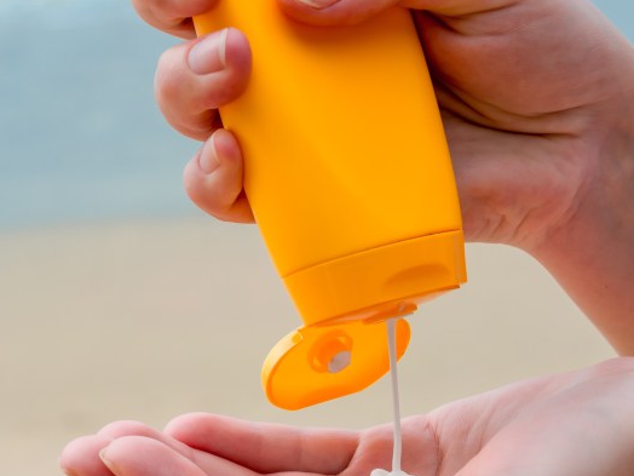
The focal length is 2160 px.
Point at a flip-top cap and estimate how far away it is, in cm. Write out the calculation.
Pixel: (329, 361)
Edges: (261, 384), (410, 333)
Apparent span = √((410 − 261)² + (384 − 333)²) = 157 px
Real span ≈ 4.1 cm
Depth = focal length × real span ÷ apparent span = 2160 × 4.1 ÷ 157 = 56.4 cm
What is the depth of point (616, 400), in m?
0.499
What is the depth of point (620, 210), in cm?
60.3
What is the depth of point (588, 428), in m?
0.488
